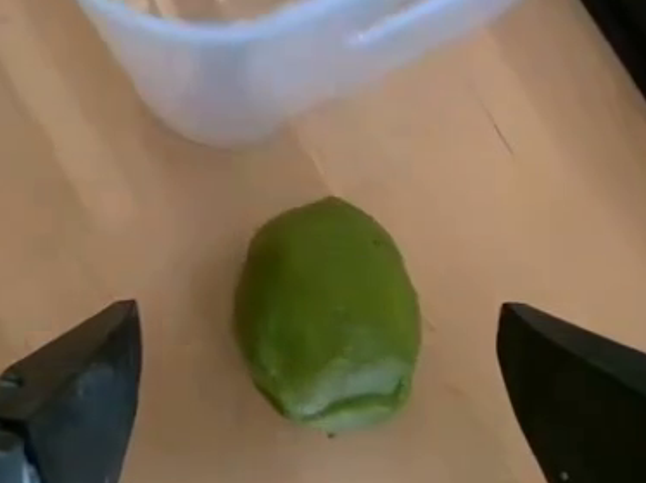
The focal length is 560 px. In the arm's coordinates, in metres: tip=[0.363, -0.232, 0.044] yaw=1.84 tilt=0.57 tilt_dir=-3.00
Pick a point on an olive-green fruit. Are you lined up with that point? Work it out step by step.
Olive-green fruit: pixel (329, 309)
Spot straight below the gripper: (319, 339)
Error right in the picture ≈ 0.002 m
Error up in the picture ≈ 0.007 m
Picture right, in the arm's axes = (cos(yaw), sin(yaw)) = (cos(1.84), sin(1.84)) = (-0.266, 0.964)
Picture up, in the arm's axes = (-sin(yaw), cos(yaw)) = (-0.964, -0.266)
Move = error right * picture right + error up * picture up = 0.002 * (-0.266, 0.964) + 0.007 * (-0.964, -0.266) = (-0.007, 0.000) m
New position = tip + move = (0.363, -0.232) + (-0.007, 0.000) = (0.356, -0.232) m
Distance to move = sqrt((-0.007)^2 + 0.000^2) = 0.007 m
Lined up (within 0.02 m)? 0.007 < 0.02, so yes
